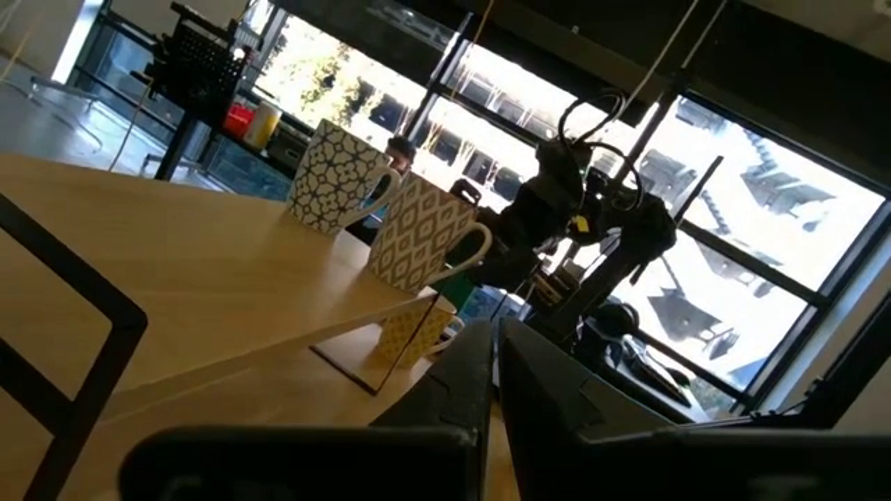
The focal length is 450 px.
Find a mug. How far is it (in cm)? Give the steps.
Position in the image: (428, 220)
Opposite edges: (384, 218), (468, 267)
Apparent span = √((468 − 384)² + (267 − 218)²) = 97 px
True span ≈ 9.8 cm
Depth = focal length × true span / apparent span = 450 × 9.8 / 97 = 45.5 cm
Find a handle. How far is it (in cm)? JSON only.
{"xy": [478, 256], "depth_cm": 46.4}
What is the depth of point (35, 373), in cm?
13.8
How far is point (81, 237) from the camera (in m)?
0.219
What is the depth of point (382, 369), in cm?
61.6
